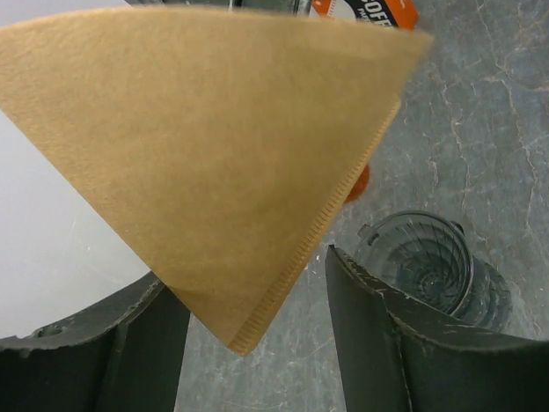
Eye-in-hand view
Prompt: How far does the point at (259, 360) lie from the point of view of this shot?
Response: 599 mm.

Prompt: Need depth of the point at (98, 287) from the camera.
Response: 691 mm.

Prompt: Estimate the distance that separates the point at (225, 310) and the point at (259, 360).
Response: 523 mm.

